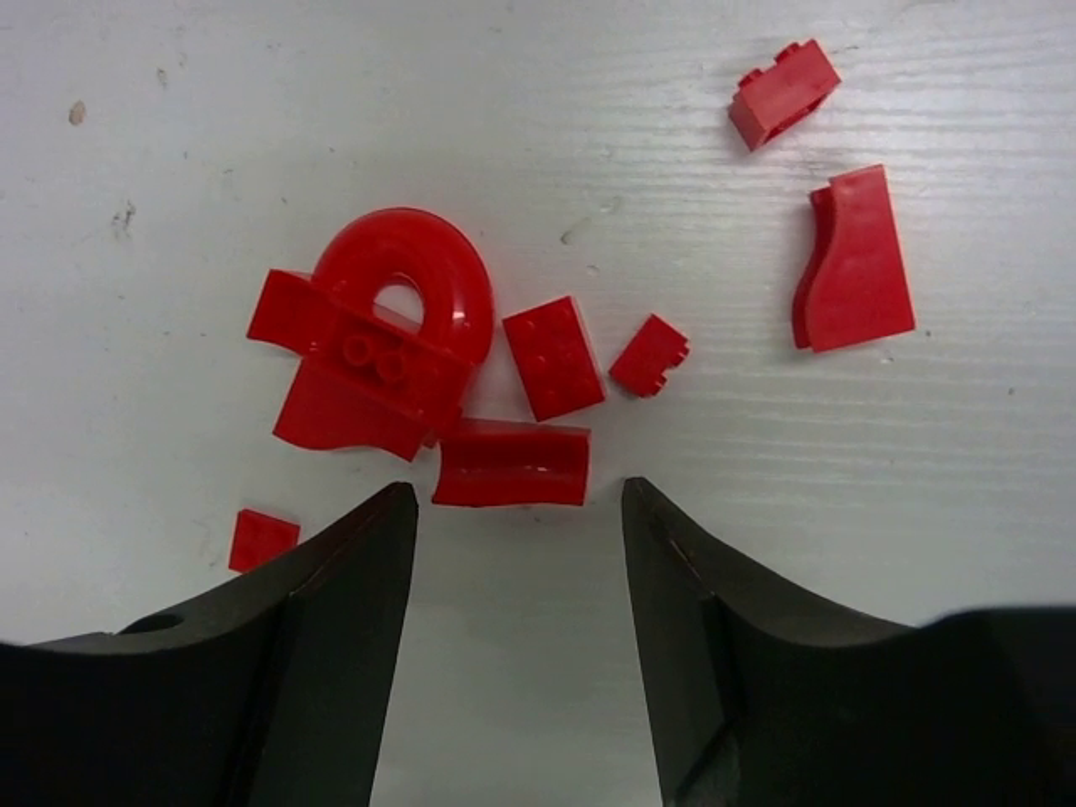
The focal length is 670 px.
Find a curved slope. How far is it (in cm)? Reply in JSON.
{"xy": [854, 263], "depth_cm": 12.5}
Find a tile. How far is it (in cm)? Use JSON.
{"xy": [263, 538], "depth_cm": 16.7}
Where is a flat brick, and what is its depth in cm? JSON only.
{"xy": [555, 358], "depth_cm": 14.2}
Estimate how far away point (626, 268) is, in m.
0.146
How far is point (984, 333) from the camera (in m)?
0.137
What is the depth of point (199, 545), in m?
0.172
